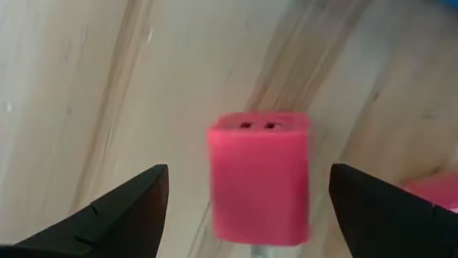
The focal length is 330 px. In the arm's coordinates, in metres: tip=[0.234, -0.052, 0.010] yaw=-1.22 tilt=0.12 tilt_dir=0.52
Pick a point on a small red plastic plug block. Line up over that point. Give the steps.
Small red plastic plug block: at (260, 176)
Going straight down, the gripper lands at: (251, 175)
Gap right in the picture ≈ 0.002 m
Gap up in the picture ≈ 0.002 m
Picture right, in the arm's axes = (cos(yaw), sin(yaw)) = (cos(-1.22), sin(-1.22)) = (0.344, -0.939)
Picture up, in the arm's axes = (-sin(yaw), cos(yaw)) = (0.939, 0.344)
Move = gap right × picture right + gap up × picture up = 0.002 × (0.344, -0.939) + 0.002 × (0.939, 0.344) = (0.003, -0.001) m
Goal = tip + move = (0.234, -0.052) + (0.003, -0.001) = (0.237, -0.053) m
Length of the move = √(0.003² + (-0.001)²) = 0.003 m
Lined up already (within 0.02 m)? 0.003 < 0.02, so yes
